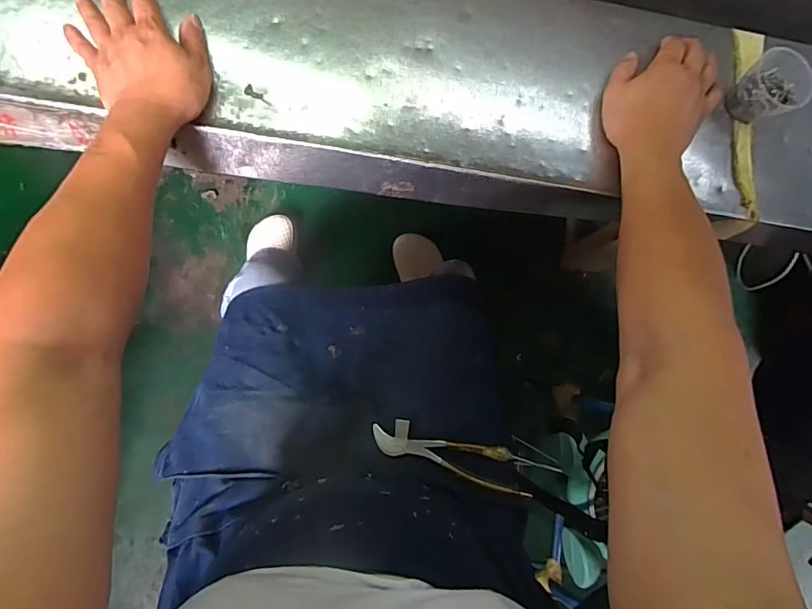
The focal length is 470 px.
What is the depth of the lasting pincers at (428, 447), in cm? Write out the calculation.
Edges: (377, 447), (528, 493)
Physical span ≈ 18.6 cm
Apparent span = √((528 − 377)² + (493 − 447)²) = 158 px
Depth = focal length × physical span ÷ apparent span = 470 × 18.6 ÷ 158 = 55.3 cm
